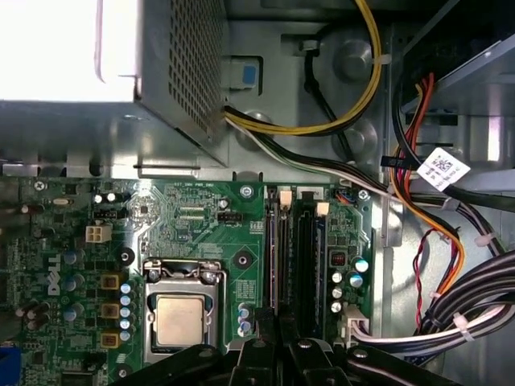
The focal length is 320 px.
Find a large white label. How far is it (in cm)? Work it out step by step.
Location: (440, 169)
Edges: (427, 157), (456, 181)
Apparent span = √((456 − 427)² + (181 − 157)²) = 38 px
True span ≈ 1.3 cm
Depth = focal length × true span / apparent span = 320 × 1.3 / 38 = 10.9 cm
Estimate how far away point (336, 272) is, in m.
0.188
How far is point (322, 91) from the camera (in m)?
0.208
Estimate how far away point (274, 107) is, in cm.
20.9
